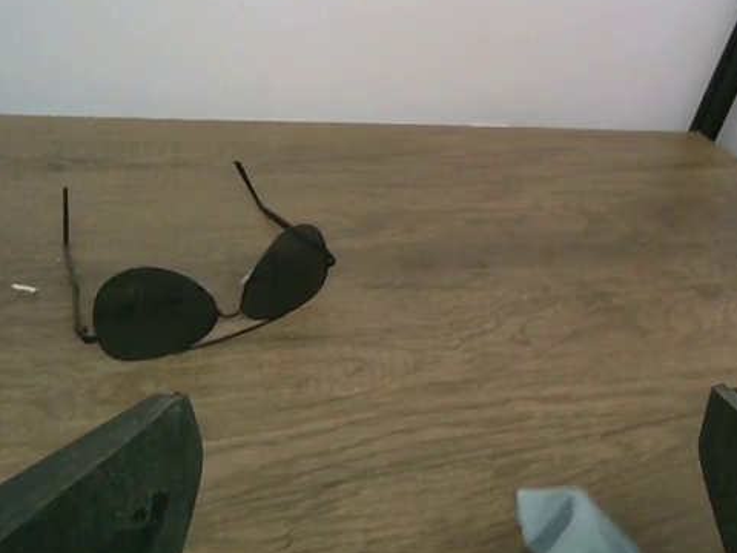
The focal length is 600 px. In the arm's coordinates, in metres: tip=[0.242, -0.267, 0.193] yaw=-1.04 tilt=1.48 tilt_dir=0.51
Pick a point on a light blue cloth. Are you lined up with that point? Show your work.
Light blue cloth: pixel (568, 533)
Going straight down, the gripper lands: below the picture
Gap right in the picture: about 0.098 m
Gap up in the picture: about 0.104 m
Picture right, in the arm's axes = (cos(yaw), sin(yaw)) = (cos(-1.04), sin(-1.04)) = (0.506, -0.862)
Picture up, in the arm's axes = (-sin(yaw), cos(yaw)) = (0.862, 0.506)
Move = gap right * picture right + gap up * picture up = 0.098 * (0.506, -0.862) + 0.104 * (0.862, 0.506) = (0.139, -0.032) m
New position = tip + move = (0.242, -0.267) + (0.139, -0.032) = (0.381, -0.299) m
Distance to move = sqrt(0.139^2 + (-0.032)^2) = 0.143 m
Lined up (within 0.02 m)? 0.143 >= 0.02, so no
